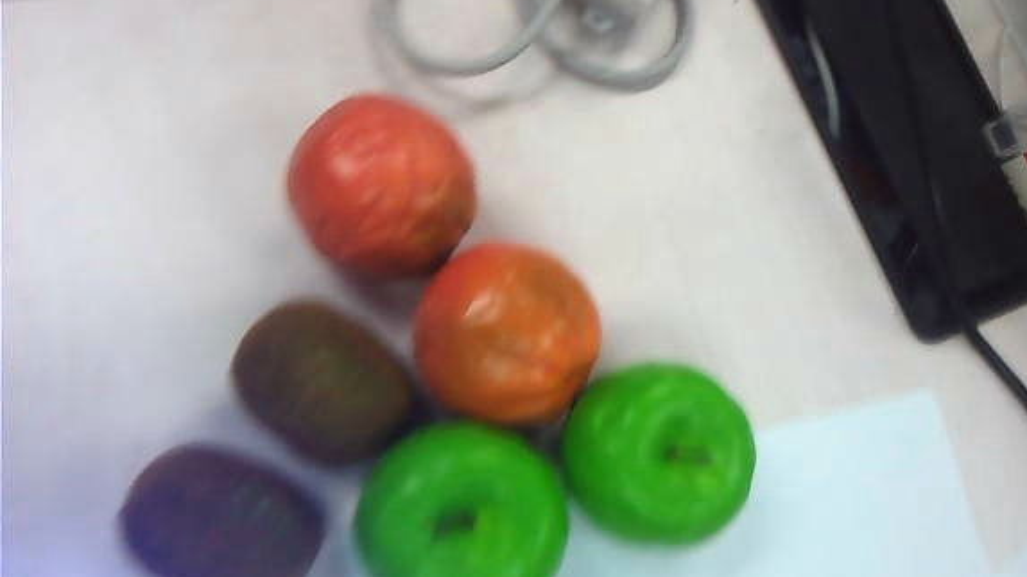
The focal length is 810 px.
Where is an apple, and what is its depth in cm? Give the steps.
Pixel: (658, 452)
Opposite edges: (561, 453), (753, 453)
Size in pixels = 753 - 561 = 192 px
Real size ~ 7.6 cm
Distance = focal length * real size / size in pixels = 810 * 7.6 / 192 = 32.1 cm
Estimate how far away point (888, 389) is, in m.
0.41
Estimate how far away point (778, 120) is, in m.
0.43
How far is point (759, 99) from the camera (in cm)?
43.1
